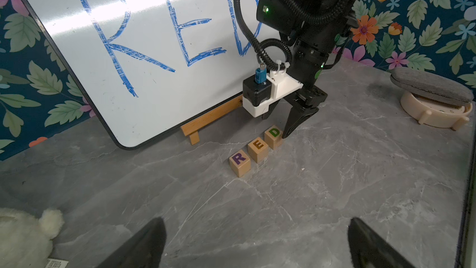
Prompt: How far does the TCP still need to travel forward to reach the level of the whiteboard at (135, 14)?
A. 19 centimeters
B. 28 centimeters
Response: B.

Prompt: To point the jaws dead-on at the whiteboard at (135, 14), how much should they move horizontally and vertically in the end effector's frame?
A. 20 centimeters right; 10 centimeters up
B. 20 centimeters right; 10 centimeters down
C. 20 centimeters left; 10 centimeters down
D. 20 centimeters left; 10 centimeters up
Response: D.

